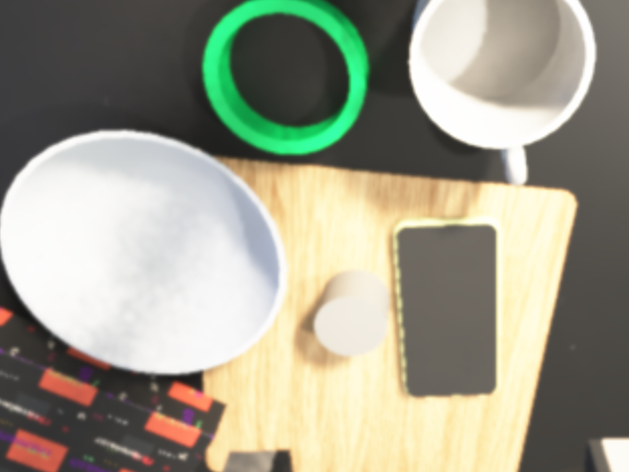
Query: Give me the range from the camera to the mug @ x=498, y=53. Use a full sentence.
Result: The distance between the camera and the mug @ x=498, y=53 comes out to 38.9 centimeters.
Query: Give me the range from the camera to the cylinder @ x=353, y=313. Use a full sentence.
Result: The distance between the camera and the cylinder @ x=353, y=313 comes out to 45.3 centimeters.
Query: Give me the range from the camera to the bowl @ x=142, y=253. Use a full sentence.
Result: The distance between the camera and the bowl @ x=142, y=253 comes out to 49.0 centimeters.
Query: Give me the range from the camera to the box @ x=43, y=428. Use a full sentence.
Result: The distance between the camera and the box @ x=43, y=428 comes out to 53.5 centimeters.
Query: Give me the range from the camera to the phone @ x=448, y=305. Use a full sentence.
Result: The distance between the camera and the phone @ x=448, y=305 comes out to 47.1 centimeters.
